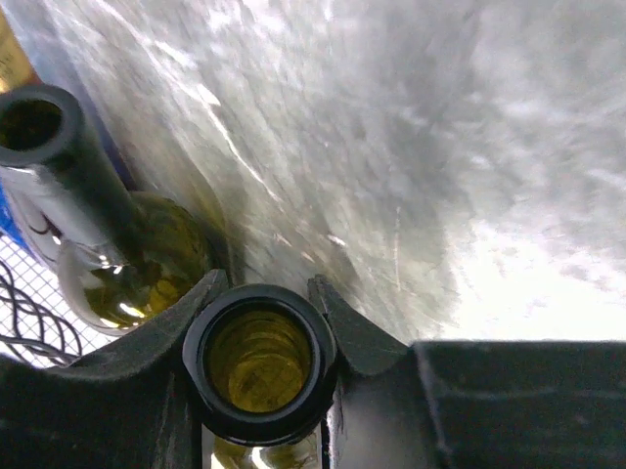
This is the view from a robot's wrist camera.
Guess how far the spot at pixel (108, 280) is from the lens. 0.181 m
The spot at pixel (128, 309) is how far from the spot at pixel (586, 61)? 0.186 m
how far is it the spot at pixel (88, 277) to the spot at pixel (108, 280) 0.011 m
